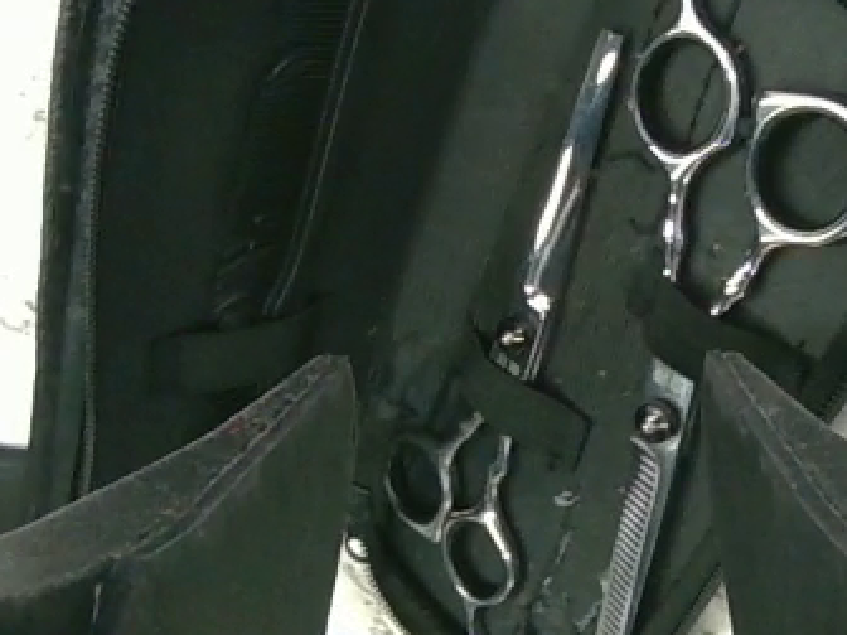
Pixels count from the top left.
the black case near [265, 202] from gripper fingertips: 3.3 inches
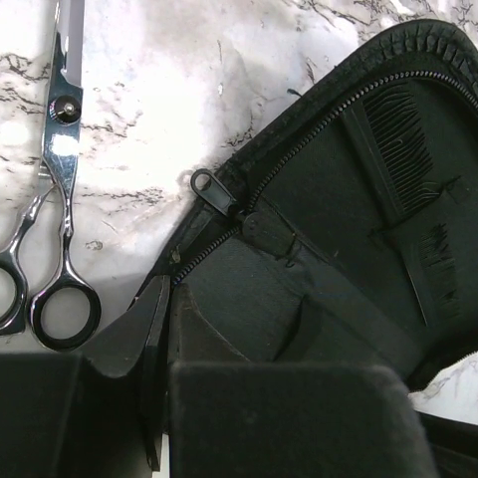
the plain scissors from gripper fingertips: 2.4 inches
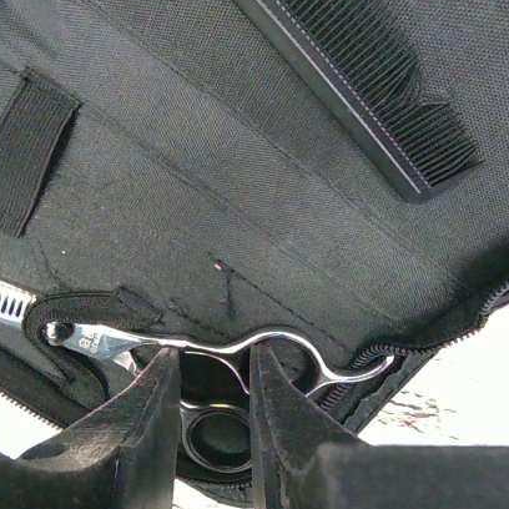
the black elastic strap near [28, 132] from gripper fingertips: 3.2 inches
